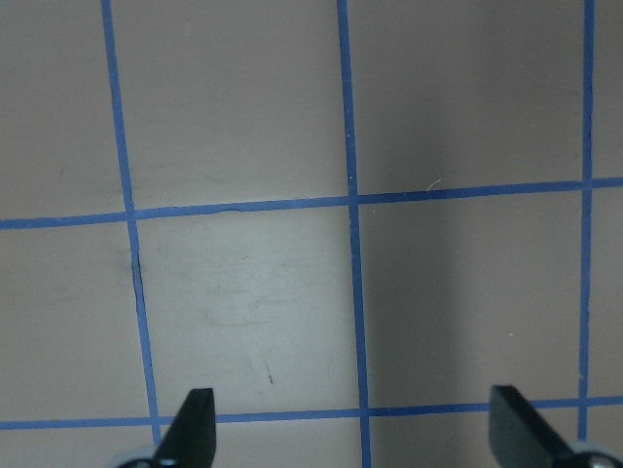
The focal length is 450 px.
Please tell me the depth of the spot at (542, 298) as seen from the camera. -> Estimated at 48.2 centimetres.
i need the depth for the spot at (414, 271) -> Maybe 48.4 centimetres.
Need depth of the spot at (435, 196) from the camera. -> Roughly 47.2 centimetres from the viewpoint.
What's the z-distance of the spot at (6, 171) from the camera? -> Close to 48.8 centimetres.
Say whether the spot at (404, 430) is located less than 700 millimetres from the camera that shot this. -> yes
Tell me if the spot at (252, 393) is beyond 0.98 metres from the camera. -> no
